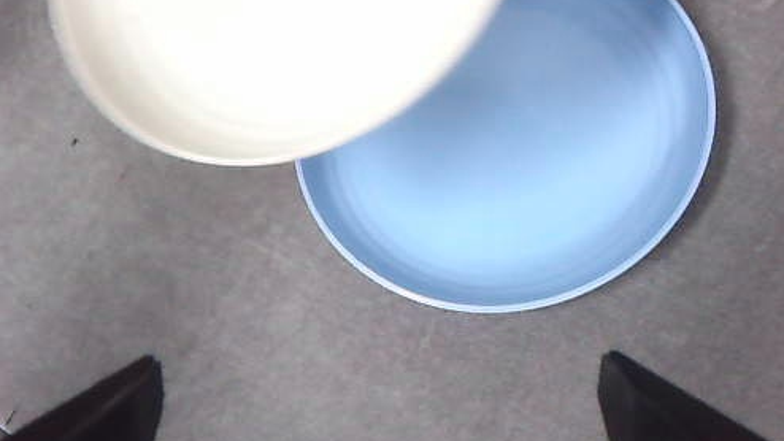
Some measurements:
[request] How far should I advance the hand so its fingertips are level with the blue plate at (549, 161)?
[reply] 9.1in
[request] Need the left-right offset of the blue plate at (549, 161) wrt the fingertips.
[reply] 3.2in right
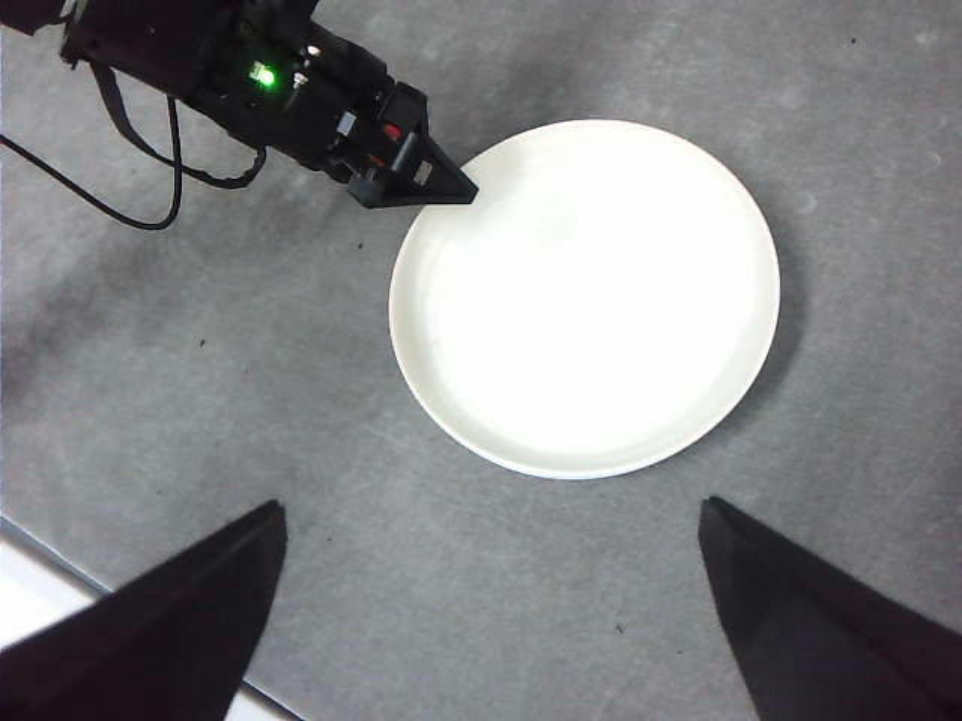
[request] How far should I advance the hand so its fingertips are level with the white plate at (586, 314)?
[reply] 10.5in
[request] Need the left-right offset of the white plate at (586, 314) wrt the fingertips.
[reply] 2.1in right
